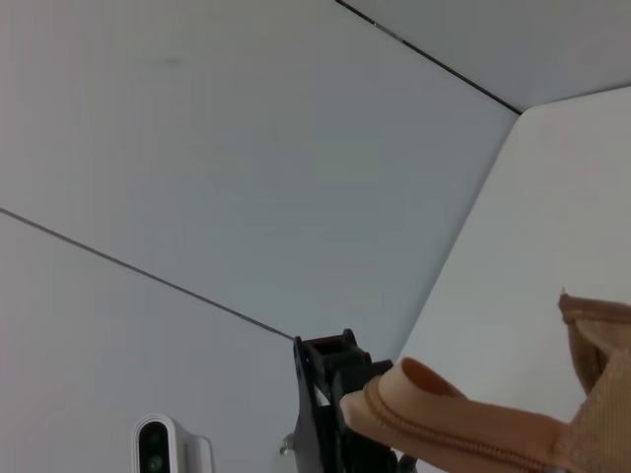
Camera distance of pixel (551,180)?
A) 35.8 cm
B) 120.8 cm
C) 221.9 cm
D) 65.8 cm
D
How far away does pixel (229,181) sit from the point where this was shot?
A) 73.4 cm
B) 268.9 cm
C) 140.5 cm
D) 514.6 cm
A
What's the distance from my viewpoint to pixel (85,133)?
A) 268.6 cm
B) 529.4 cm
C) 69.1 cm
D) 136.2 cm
C
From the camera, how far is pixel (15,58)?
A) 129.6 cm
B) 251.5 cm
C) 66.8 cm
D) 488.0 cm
C
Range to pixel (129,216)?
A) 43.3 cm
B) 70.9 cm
B
